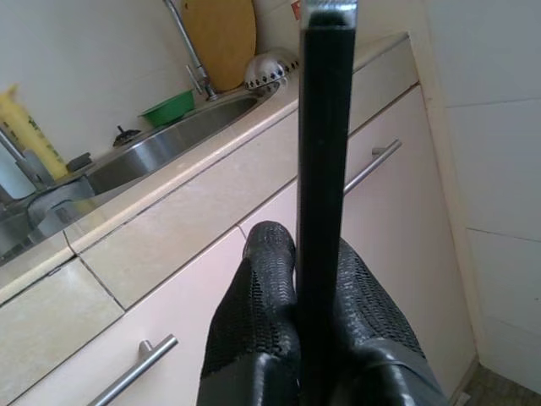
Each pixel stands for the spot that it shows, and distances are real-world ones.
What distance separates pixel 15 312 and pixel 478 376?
98.6 centimetres

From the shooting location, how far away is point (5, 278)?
286mm

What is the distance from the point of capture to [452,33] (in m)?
0.488

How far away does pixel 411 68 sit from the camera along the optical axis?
54.0 centimetres

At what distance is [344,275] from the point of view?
67 millimetres

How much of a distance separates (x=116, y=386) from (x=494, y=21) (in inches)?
23.69

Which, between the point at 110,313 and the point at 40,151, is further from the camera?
the point at 40,151

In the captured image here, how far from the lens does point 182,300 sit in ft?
1.178

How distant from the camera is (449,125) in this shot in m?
0.565

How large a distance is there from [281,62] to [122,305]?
52.2cm

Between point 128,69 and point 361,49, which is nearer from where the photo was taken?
point 361,49

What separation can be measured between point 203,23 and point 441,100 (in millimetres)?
578

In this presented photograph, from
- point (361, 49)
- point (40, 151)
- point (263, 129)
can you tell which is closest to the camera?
point (263, 129)

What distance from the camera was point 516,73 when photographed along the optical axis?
45.7cm

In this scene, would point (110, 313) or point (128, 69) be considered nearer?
point (110, 313)

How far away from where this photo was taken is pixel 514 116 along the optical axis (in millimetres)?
487

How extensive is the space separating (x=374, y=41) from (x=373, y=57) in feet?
0.358

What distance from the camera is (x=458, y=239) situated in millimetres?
686

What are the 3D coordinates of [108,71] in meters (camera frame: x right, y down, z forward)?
(-0.394, -0.311, 0.817)

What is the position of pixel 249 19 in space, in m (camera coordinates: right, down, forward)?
(-0.050, -0.382, 0.716)

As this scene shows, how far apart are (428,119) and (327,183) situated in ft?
1.982

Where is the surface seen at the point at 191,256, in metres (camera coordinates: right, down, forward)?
(-0.086, 0.057, 0.357)

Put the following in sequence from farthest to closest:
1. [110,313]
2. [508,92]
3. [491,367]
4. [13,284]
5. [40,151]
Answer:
[491,367] > [40,151] > [508,92] > [110,313] > [13,284]
